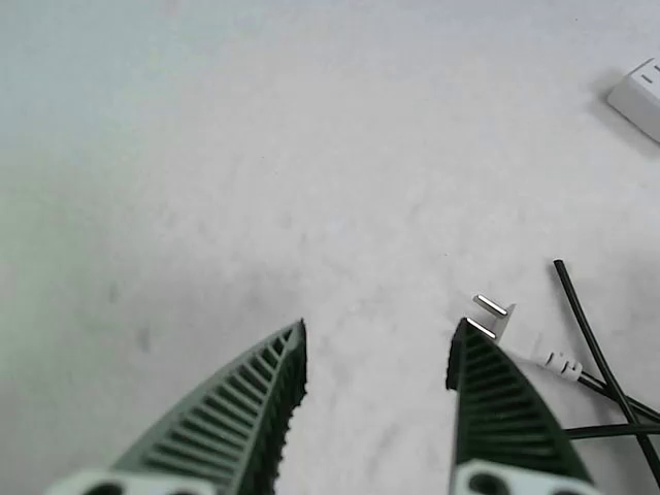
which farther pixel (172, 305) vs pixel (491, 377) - pixel (172, 305)
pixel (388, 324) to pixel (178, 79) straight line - 18.5cm
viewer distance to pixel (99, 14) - 29.3cm
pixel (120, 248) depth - 22.6cm
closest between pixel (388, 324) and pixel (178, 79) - pixel (388, 324)
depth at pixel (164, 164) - 24.7cm
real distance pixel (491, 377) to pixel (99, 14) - 31.5cm
